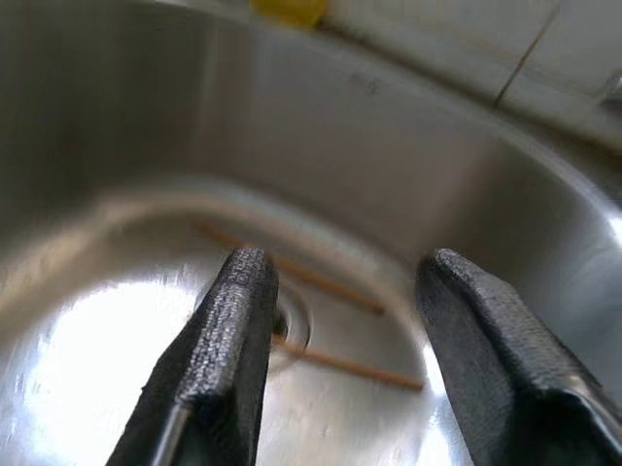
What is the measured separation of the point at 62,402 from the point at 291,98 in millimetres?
304

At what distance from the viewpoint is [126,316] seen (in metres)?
0.330

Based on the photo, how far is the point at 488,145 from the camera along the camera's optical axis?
1.060ft

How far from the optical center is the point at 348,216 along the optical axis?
0.423m

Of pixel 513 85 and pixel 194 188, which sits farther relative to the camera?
pixel 194 188

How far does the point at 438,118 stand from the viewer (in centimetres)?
33.7

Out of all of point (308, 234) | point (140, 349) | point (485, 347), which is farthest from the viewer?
point (308, 234)

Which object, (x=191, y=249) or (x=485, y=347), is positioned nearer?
(x=485, y=347)

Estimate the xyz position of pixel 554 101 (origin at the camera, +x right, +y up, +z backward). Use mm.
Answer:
(220, 114, -353)

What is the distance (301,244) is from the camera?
432mm

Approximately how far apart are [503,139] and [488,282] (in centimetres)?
28.0

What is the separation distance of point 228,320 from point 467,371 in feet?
0.147

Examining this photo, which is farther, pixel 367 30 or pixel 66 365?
pixel 367 30

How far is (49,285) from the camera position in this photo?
32.7cm

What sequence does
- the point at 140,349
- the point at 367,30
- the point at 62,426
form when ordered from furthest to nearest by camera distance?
1. the point at 367,30
2. the point at 140,349
3. the point at 62,426

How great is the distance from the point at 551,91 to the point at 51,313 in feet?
1.518

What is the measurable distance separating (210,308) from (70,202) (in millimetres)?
347

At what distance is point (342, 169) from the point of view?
1.304 feet

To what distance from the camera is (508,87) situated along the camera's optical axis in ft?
1.184

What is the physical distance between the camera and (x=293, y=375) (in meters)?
0.338

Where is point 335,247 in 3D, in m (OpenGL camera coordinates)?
(0.028, -0.020, -0.431)

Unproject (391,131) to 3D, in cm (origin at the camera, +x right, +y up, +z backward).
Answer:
(7.4, 8.8, -35.8)

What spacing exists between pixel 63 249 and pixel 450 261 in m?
0.359
